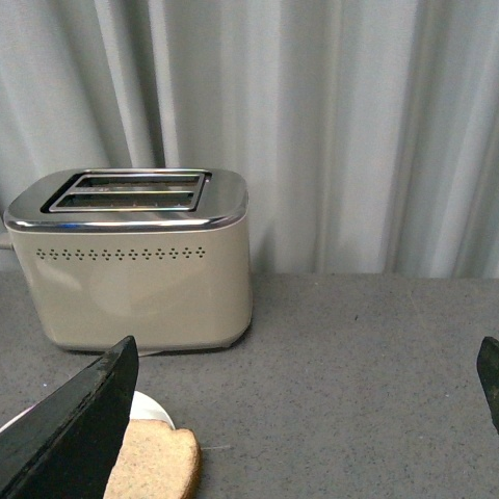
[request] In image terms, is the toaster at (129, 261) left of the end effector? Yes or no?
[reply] yes
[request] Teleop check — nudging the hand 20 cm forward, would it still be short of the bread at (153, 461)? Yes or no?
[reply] no
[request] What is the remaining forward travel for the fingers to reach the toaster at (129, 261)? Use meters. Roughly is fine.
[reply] 0.28
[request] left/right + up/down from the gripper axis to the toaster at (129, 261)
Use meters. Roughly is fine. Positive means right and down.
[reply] [-0.14, 0.14]
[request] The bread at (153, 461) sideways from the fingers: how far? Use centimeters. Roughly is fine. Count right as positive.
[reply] -10
